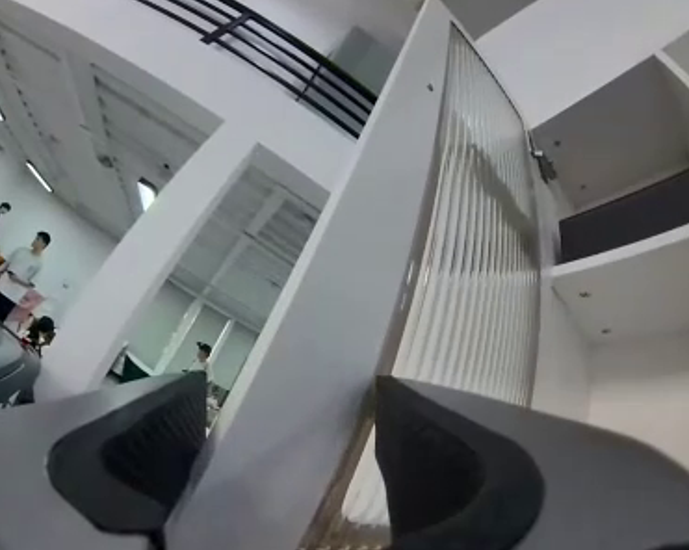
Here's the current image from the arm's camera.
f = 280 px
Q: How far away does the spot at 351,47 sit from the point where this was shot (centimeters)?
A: Estimated at 293.2 cm.
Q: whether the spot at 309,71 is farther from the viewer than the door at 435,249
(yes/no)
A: yes
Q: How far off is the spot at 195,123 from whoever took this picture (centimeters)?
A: 131.2 cm or so.
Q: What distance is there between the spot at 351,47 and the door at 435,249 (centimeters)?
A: About 399.3 cm apart.
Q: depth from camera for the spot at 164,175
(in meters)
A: Around 2.417 m.
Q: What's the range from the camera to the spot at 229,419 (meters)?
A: 0.098 m from the camera.
